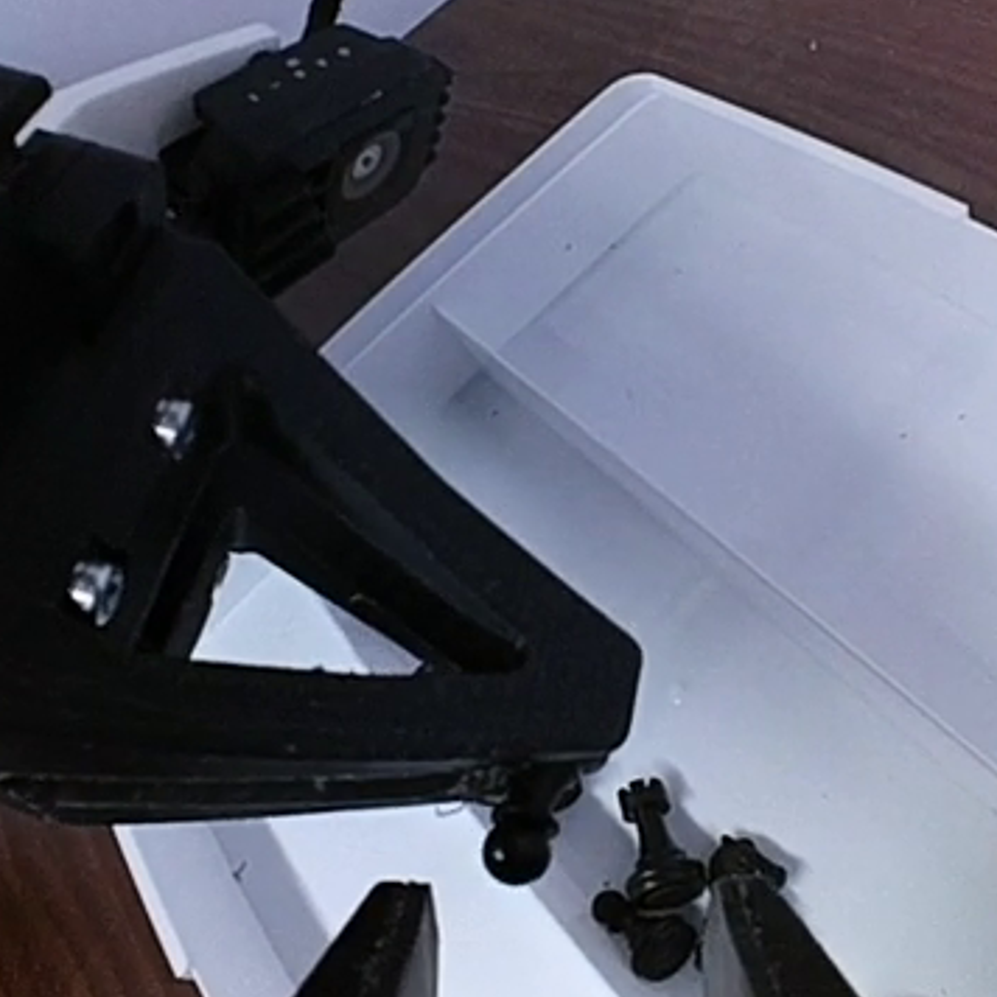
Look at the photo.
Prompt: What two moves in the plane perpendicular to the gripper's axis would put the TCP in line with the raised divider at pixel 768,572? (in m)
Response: 0.05 m right, 0.04 m down

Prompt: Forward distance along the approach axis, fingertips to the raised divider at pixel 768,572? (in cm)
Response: 13 cm

